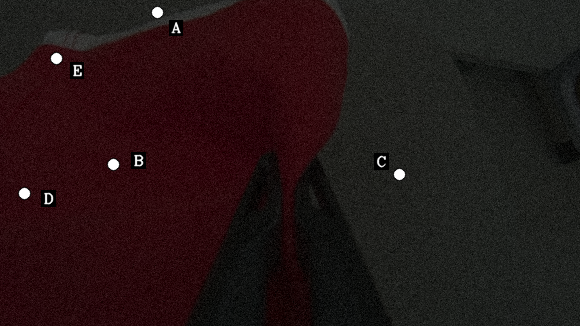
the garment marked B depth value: 14.5 cm
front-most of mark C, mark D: mark D
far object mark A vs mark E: mark A
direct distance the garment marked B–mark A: 10.7 cm
